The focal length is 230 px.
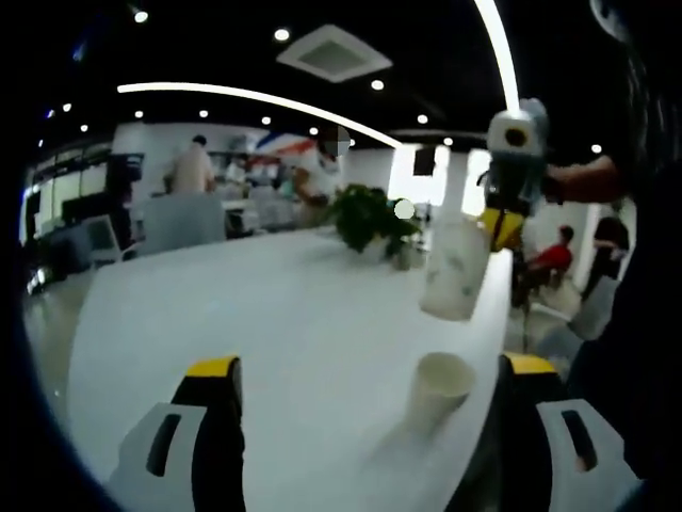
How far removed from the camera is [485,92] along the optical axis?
2.340 meters

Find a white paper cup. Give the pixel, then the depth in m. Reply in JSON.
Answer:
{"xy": [438, 388], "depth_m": 0.205}

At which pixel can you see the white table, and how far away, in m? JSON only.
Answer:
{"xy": [256, 320], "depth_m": 0.446}

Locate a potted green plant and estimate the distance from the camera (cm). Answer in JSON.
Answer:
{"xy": [368, 219], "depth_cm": 79.9}

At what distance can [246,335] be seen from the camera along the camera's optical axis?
39.2cm

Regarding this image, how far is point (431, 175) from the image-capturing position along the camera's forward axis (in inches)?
78.66

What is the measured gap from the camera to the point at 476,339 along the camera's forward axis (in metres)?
0.465

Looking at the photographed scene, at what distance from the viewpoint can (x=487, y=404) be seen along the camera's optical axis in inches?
11.01

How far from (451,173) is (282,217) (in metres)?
4.223

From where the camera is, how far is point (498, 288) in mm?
795

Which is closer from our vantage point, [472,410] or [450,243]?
[450,243]

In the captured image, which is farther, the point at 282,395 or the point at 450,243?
the point at 282,395

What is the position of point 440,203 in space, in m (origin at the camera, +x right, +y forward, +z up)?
(1.869, 5.232, 1.462)

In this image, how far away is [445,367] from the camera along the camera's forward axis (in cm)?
23.6

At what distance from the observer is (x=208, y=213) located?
920mm

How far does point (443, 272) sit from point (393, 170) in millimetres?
6029

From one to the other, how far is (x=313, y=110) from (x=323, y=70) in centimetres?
166.2

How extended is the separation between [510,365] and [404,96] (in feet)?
14.167

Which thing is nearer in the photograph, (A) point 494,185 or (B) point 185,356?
(A) point 494,185

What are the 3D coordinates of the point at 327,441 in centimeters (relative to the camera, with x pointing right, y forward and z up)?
(-4.6, 21.9, -22.4)
